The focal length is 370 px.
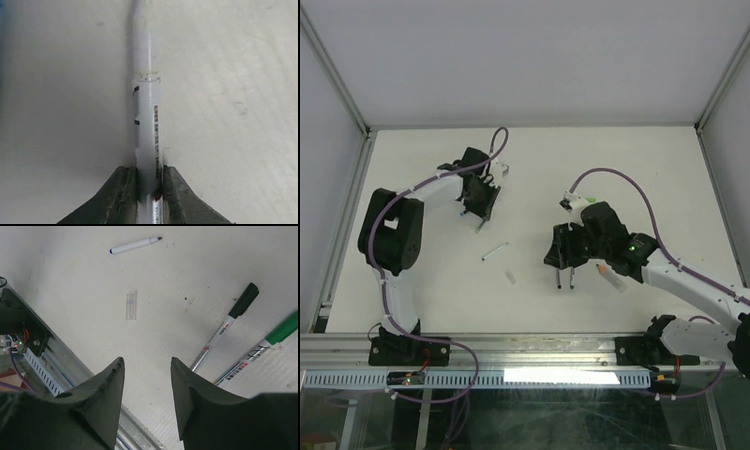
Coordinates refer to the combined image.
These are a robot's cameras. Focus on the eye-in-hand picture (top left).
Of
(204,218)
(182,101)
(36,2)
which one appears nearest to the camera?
(204,218)

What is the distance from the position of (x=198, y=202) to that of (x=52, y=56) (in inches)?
2.74

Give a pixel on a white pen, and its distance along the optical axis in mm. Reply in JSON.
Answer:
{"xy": [146, 88], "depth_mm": 134}

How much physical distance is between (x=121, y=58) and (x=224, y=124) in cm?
4.9

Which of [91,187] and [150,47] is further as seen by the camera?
[91,187]

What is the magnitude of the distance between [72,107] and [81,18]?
3.3cm

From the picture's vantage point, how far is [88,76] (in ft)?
0.434

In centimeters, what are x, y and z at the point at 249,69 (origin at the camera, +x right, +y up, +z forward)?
(3.7, 1.6, 13.8)

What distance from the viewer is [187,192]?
0.111 meters

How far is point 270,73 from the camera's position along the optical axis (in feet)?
0.458

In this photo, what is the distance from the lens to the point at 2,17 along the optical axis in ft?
0.396

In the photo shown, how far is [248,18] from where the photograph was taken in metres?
0.130

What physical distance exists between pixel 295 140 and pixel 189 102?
50 millimetres

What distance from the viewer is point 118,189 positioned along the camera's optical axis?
11.3 centimetres

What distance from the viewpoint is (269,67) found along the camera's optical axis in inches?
5.46

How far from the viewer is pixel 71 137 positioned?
141 mm

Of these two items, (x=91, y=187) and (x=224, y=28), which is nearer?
(x=224, y=28)

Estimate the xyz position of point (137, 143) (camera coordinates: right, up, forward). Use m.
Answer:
(-0.004, -0.012, 0.143)
